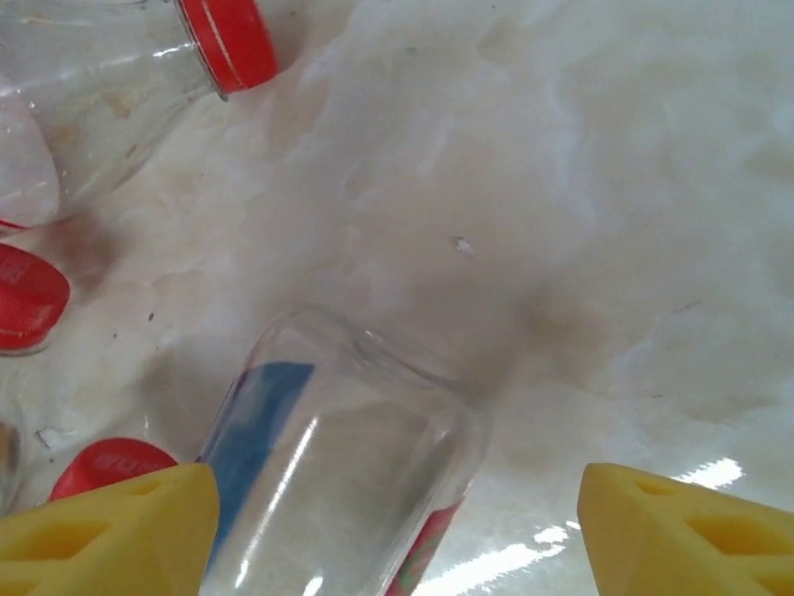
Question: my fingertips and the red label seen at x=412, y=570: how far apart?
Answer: The fingertips are 6 centimeters from the red label seen at x=412, y=570.

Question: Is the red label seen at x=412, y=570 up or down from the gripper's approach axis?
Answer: In the gripper frame, the vertical direction toward the red label seen at x=412, y=570 is down.

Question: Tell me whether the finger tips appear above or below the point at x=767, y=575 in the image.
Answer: The finger tips appear above the point at x=767, y=575 in the image.

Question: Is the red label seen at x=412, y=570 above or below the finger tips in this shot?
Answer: In the shot, the red label seen at x=412, y=570 is below the finger tips.

